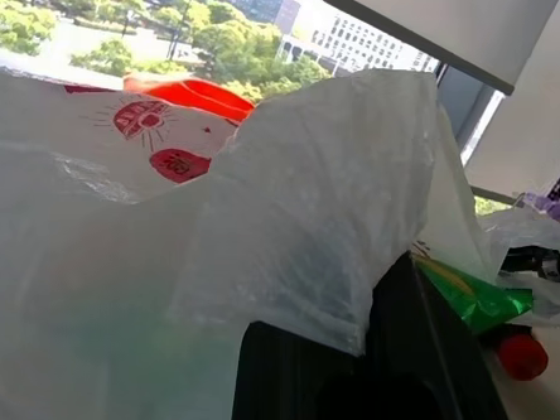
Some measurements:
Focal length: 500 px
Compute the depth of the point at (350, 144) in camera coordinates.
8.9 cm.

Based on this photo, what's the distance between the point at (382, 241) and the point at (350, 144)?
2.0 cm.

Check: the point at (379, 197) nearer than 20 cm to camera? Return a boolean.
True

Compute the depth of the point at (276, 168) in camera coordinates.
8.6 cm.

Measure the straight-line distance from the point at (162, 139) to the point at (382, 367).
16.3 cm.

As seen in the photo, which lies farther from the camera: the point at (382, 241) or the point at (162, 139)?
The point at (162, 139).

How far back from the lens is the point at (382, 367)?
6.6 cm.

